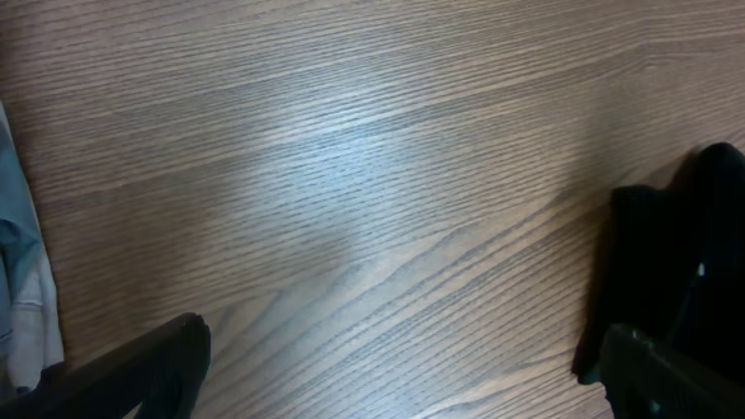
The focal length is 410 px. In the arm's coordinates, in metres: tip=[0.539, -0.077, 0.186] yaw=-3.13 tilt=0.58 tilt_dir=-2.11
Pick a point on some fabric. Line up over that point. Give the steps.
Fabric: pixel (29, 321)
Spot straight below the gripper: (313, 248)
Gap right in the picture: about -0.139 m
Gap up in the picture: about -0.028 m
Picture right, in the arm's axes = (cos(yaw), sin(yaw)) = (cos(-3.13), sin(-3.13)) = (-1.000, -0.012)
Picture up, in the arm's axes = (-sin(yaw), cos(yaw)) = (0.012, -1.000)
Move = gap right * picture right + gap up * picture up = -0.139 * (-1.000, -0.012) + (-0.028) * (0.012, -1.000) = (0.139, 0.030) m
Goal = tip + move = (0.539, -0.077) + (0.139, 0.030) = (0.678, -0.047) m
Length of the move = sqrt(0.139^2 + 0.030^2) = 0.142 m
Already lined up (within 0.02 m)? 0.142 >= 0.02, so no
